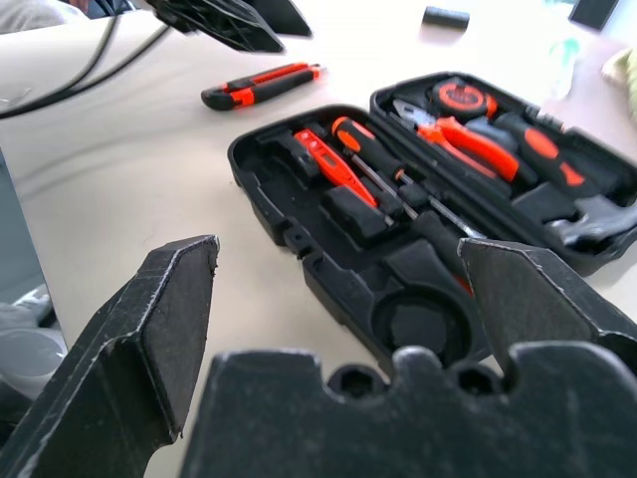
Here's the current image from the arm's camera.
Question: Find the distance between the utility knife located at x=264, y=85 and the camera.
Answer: 40.2 cm

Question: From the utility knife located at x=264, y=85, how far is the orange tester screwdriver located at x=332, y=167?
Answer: 14.9 cm

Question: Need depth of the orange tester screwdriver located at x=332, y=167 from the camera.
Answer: 31.5 cm

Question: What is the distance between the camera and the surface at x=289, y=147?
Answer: 32.6 cm

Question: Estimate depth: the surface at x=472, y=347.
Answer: 21.5 cm

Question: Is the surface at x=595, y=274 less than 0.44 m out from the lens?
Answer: yep

